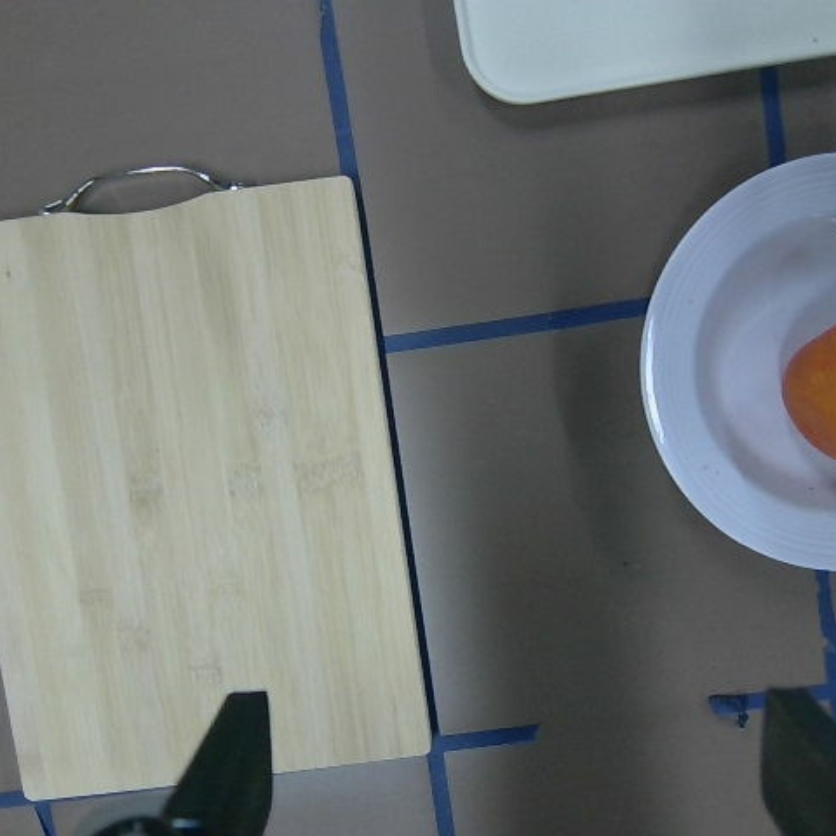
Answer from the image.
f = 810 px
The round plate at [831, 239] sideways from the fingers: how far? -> 19.7 cm to the right.
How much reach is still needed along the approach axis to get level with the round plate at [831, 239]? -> About 30.3 cm.
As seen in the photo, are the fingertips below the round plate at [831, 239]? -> Yes.
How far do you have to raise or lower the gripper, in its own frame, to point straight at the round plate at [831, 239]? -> 12.5 cm up.
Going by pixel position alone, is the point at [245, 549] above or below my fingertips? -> Above.
